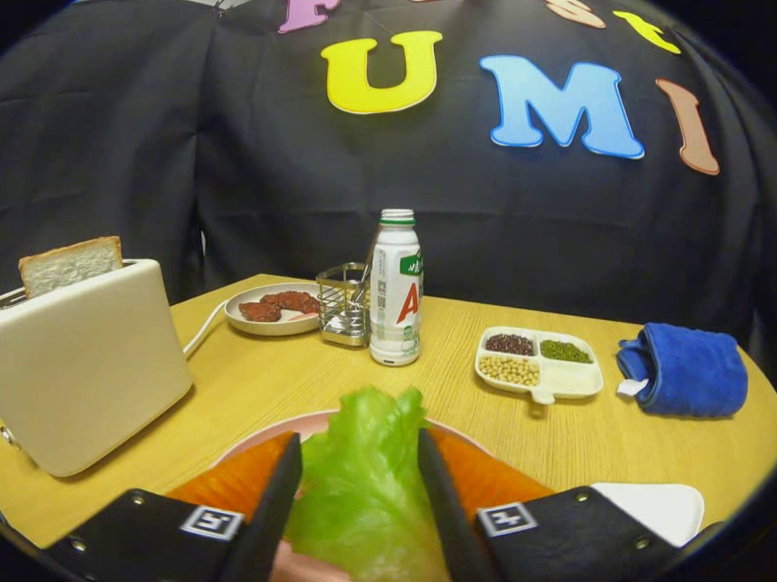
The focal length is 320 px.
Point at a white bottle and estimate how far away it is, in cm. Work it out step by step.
Position in the image: (396, 290)
Endpoints: (369, 287), (422, 287)
Size in the image = 422 - 369 = 53 px
True size ≈ 5.7 cm
Depth = focal length · true size / size in the image = 320 · 5.7 / 53 = 34.4 cm
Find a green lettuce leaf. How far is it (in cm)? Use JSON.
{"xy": [365, 493], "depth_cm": 11.3}
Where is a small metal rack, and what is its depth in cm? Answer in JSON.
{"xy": [344, 303], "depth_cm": 40.1}
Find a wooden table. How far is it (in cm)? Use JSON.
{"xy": [275, 385], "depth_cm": 32.9}
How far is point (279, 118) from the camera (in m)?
0.66
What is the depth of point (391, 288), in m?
0.33
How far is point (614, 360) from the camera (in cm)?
32.2
